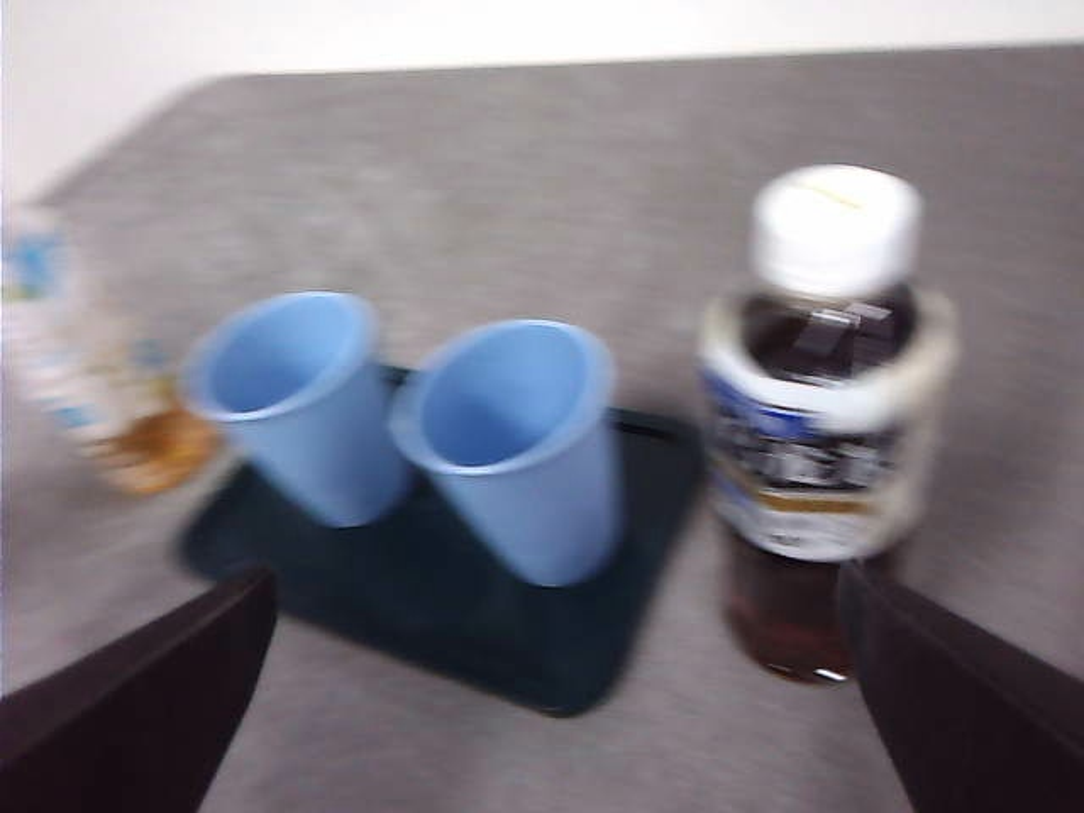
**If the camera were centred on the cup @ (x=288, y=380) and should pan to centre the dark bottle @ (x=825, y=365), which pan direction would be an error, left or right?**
Left

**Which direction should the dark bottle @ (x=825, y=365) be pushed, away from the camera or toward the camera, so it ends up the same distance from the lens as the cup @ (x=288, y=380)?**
Away from the camera

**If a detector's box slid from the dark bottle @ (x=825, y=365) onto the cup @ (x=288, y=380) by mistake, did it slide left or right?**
Left

